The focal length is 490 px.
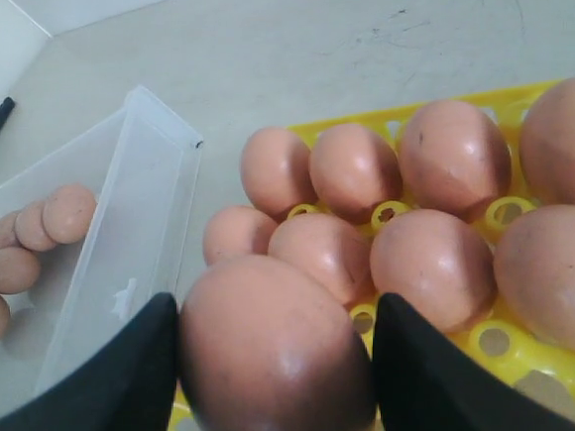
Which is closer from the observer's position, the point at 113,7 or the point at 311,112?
the point at 311,112

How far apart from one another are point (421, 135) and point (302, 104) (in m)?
0.196

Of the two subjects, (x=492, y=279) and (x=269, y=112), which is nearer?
(x=492, y=279)

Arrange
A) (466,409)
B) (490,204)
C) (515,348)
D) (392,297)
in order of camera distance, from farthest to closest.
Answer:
(490,204), (515,348), (392,297), (466,409)

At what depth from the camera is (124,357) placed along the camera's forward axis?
8.6 centimetres

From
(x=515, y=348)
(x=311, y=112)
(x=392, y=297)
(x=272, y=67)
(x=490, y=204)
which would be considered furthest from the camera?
(x=272, y=67)

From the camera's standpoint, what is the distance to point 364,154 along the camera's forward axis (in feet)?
0.716

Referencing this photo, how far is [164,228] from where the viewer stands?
371mm

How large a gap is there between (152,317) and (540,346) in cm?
12.8

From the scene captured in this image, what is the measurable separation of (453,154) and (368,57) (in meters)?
0.196

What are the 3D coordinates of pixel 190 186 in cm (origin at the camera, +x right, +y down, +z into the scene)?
(-8.1, -2.4, 40.6)

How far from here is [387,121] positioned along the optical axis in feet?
0.864

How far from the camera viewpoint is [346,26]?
1.309ft

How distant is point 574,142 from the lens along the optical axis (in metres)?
0.163

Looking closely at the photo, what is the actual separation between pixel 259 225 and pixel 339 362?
13.8 cm

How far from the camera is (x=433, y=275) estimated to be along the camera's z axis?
16.4 cm

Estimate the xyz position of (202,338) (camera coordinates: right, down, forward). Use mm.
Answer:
(-17, 25, 102)

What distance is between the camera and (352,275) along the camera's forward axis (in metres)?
0.200

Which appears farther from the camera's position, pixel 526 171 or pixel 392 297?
pixel 526 171

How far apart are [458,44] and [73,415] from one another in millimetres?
315

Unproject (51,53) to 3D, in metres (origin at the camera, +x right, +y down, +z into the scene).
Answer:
(-0.447, -0.307, 0.915)

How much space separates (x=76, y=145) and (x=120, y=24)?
42.9cm

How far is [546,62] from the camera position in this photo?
0.269 m
